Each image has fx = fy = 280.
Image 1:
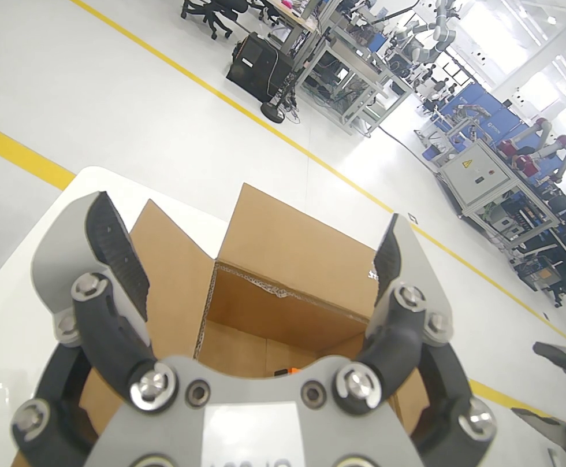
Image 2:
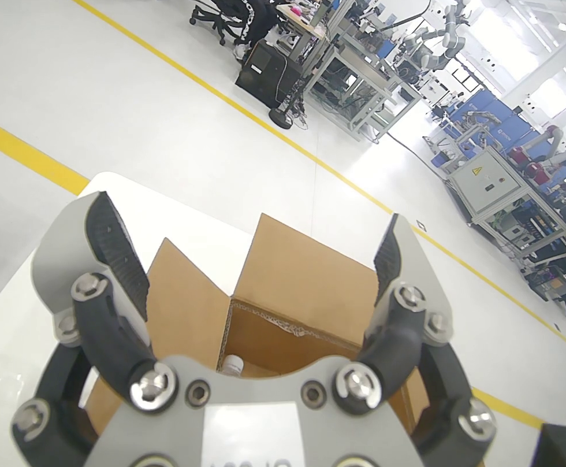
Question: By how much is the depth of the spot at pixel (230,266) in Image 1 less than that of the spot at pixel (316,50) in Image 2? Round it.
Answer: 2.7 m

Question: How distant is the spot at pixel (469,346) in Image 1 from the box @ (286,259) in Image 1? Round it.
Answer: around 2.7 m

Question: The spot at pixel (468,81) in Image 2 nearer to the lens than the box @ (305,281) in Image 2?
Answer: no

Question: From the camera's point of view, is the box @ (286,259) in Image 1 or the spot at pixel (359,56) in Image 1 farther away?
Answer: the spot at pixel (359,56) in Image 1

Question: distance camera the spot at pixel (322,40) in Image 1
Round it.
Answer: around 3.2 m

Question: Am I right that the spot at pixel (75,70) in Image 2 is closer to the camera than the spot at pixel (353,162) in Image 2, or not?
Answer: yes

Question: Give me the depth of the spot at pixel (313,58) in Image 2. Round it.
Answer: around 3.1 m

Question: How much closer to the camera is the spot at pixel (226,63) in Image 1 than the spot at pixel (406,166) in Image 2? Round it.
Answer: 1.6 m

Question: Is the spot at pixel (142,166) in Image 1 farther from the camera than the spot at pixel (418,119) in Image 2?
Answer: no

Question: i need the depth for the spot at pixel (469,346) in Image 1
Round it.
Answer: around 2.4 m

